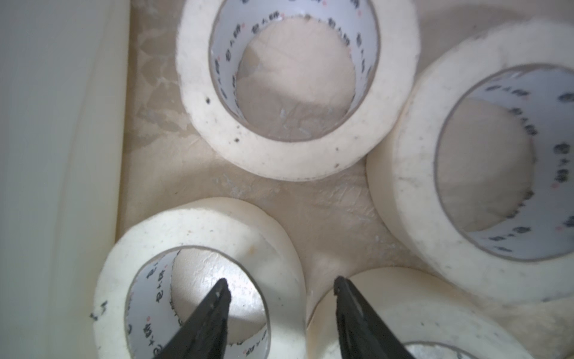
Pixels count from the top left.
1. In a left-right mirrored copy of the photo, which side of the masking tape roll @ [509, 262] is the removed roll @ [377, 25] on, right or left?
right
2. If this shot were displayed mirrored, like a selfie preview, is the masking tape roll @ [509, 262] on the left or right of the removed roll @ [377, 25]?
left
